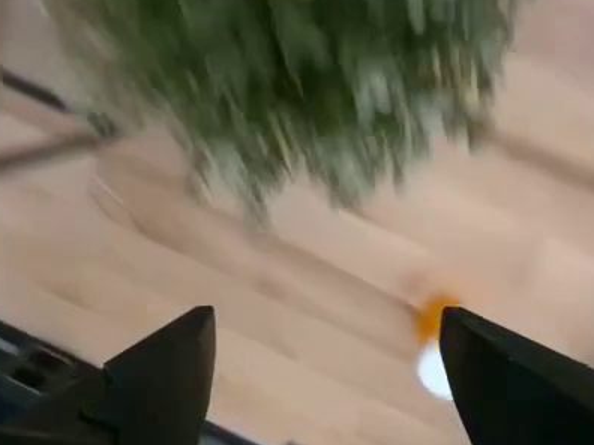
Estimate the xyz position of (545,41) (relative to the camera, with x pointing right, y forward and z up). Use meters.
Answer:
(0.150, 0.302, 0.110)

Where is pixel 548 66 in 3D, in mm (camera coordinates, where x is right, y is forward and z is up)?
(154, 306, 96)

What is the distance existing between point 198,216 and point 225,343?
0.11 metres

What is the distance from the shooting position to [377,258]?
36.3cm

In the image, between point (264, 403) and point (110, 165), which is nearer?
point (110, 165)

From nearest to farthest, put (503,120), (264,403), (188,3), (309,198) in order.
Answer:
1. (188,3)
2. (503,120)
3. (309,198)
4. (264,403)

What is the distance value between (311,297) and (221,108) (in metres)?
0.24

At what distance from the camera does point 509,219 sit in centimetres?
33.8

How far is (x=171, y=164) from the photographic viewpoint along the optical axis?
1.203 feet

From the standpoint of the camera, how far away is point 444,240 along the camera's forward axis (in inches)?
13.78

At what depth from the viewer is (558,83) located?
307 millimetres

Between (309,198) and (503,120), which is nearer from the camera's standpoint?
(503,120)

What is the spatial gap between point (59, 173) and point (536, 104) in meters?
0.35

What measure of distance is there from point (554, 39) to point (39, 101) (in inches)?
14.10

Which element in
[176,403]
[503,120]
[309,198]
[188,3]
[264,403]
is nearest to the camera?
[176,403]

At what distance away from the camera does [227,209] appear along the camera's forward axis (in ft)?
1.22

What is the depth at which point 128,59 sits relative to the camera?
16.0 centimetres

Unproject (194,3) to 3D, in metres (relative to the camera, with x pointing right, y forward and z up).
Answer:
(-0.029, 0.141, 0.063)

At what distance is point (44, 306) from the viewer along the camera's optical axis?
428 millimetres

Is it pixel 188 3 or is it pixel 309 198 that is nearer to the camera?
pixel 188 3

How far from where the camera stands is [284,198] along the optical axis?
0.36m

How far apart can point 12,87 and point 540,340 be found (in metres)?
0.44

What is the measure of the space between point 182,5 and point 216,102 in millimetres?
33
